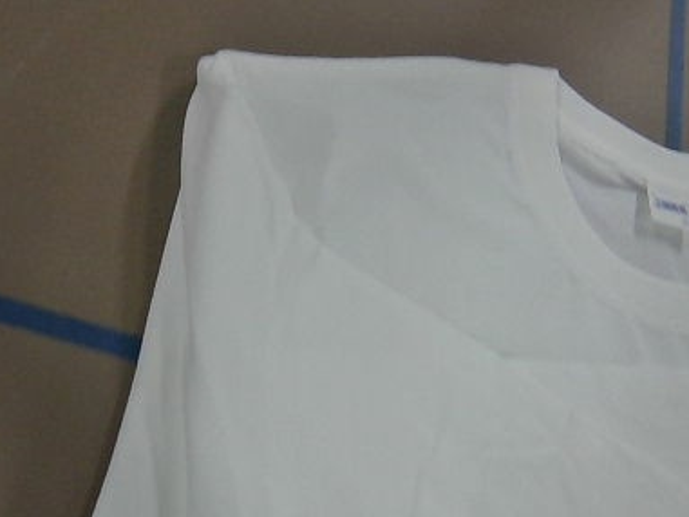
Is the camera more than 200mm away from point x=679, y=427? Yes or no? Yes
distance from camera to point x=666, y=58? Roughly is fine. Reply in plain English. The depth of point x=666, y=58 is 487mm.
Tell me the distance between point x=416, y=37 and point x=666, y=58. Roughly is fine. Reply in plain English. The real-world distance between point x=416, y=37 and point x=666, y=58 is approximately 153mm.
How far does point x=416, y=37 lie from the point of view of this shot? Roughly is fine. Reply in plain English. Point x=416, y=37 has a depth from the camera of 435mm.
